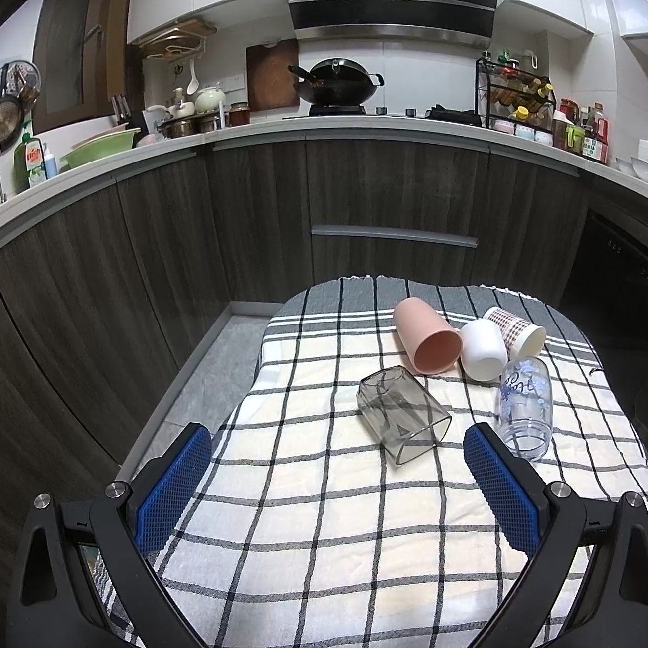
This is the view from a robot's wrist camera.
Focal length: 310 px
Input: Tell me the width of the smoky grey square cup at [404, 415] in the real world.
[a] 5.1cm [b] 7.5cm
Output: [b]
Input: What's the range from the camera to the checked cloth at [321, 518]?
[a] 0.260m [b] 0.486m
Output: [a]
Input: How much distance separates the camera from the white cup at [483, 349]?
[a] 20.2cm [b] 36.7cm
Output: [b]
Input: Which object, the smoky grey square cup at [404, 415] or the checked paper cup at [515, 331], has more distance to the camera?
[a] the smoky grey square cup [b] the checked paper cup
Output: [b]
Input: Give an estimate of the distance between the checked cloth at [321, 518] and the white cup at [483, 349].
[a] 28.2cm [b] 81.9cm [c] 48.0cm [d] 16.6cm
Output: [a]
